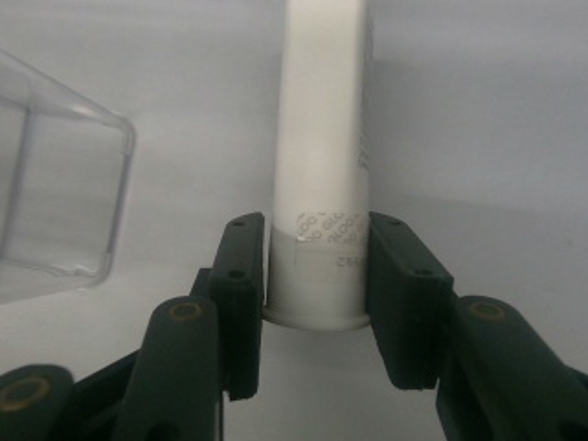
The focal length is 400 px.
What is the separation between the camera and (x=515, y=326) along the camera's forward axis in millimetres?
66

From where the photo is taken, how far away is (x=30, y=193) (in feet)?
0.456

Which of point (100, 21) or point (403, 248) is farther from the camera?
point (100, 21)

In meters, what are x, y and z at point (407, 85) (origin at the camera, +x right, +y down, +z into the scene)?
(0.035, -0.042, 0.127)

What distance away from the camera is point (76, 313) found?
5.33 inches

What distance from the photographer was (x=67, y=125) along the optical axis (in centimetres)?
13.9

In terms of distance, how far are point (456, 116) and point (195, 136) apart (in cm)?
8.4

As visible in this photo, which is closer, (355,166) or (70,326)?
(355,166)

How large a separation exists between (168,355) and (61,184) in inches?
4.29

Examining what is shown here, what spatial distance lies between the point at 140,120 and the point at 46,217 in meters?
0.049

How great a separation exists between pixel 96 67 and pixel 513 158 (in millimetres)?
142

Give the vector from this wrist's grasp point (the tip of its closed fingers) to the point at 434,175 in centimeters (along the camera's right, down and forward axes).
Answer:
(4.1, -2.0, 1.3)

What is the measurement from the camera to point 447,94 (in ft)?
0.413

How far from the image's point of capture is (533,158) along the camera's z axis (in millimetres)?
123

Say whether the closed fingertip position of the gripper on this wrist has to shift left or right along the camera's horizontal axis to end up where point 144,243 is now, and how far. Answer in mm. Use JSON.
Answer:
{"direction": "left", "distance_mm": 54}

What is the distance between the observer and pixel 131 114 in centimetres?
13.6

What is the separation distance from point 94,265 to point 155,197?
0.032 meters

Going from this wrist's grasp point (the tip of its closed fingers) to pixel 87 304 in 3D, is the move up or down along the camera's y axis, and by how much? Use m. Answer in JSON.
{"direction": "down", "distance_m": 0.023}

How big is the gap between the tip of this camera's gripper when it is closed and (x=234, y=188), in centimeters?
3.4

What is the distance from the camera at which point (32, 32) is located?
0.142 meters

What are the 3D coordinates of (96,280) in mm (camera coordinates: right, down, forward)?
(-69, 21, 134)

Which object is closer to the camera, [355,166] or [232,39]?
[355,166]

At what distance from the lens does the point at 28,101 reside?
0.141m

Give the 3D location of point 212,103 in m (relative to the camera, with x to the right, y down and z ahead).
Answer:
(-0.028, -0.039, 0.134)
